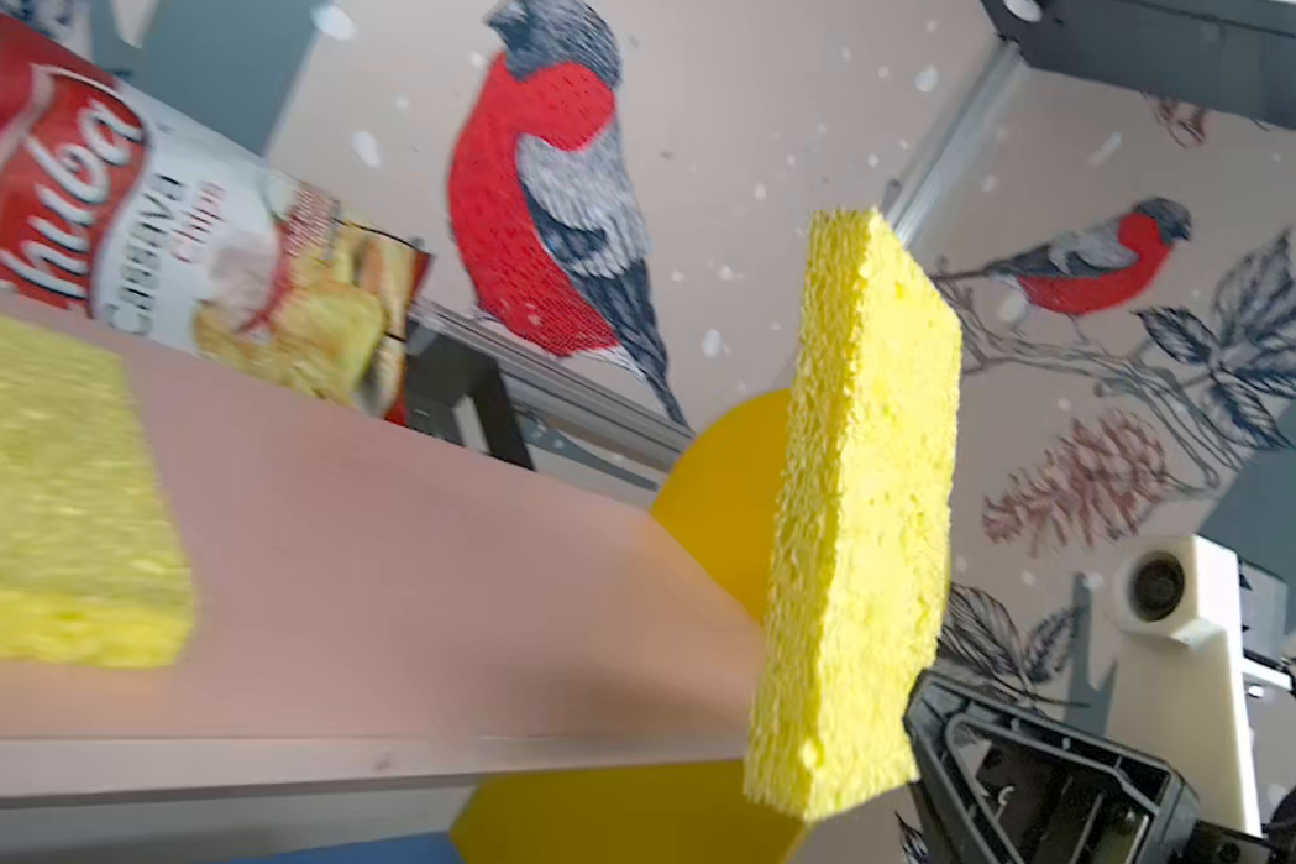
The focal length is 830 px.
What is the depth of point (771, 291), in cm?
89.0
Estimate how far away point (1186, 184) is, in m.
0.76
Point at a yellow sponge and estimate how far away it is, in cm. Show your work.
Location: (874, 408)
Edges: (828, 815), (899, 242)
Apparent span = sqrt((899 - 828)**2 + (815 - 242)**2) = 577 px
True span ~ 12.0 cm
Distance from the camera = focal length * true span / apparent span = 830 * 12.0 / 577 = 17.3 cm
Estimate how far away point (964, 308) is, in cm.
86.8
